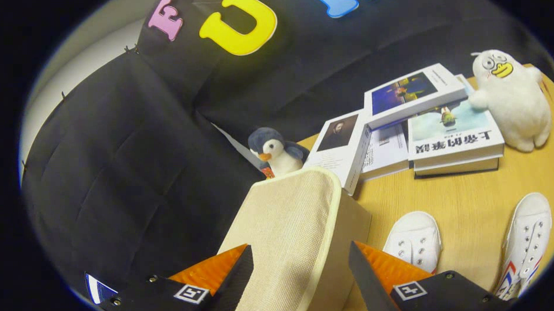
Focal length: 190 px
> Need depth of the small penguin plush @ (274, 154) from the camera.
Depth: 549 mm.
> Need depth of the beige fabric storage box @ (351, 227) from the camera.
Depth: 256 mm.
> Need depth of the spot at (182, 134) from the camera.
Depth: 1058 mm.
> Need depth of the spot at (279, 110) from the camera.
Depth: 865 mm.
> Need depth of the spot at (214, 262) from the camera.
Depth: 104 mm.
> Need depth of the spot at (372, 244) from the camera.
Depth: 276 mm.
